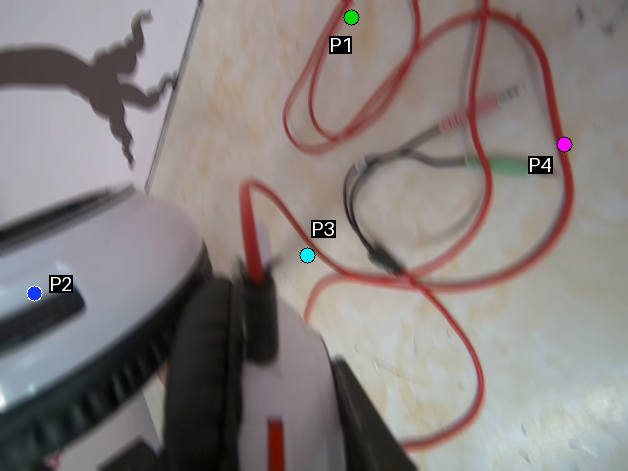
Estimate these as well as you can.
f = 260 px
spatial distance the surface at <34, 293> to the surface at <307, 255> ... 239 millimetres
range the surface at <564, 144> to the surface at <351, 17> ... 186 millimetres
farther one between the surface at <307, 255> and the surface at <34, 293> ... the surface at <307, 255>
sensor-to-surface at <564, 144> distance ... 179 millimetres
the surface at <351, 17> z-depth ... 238 millimetres
